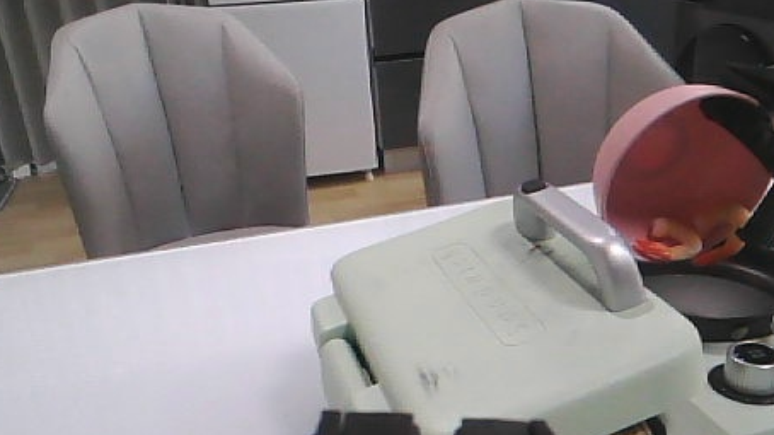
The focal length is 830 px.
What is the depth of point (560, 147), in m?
1.507
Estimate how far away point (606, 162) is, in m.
0.599
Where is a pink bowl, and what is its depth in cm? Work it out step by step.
Pixel: (672, 164)
Endpoints: (660, 91), (694, 220)
Span in pixels = sqrt((694 - 660)**2 + (220 - 91)**2) = 133 px
Real span ~ 10.1 cm
Distance = focal length * real span / span in pixels = 830 * 10.1 / 133 = 63.0 cm
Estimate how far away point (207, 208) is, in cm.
178.5
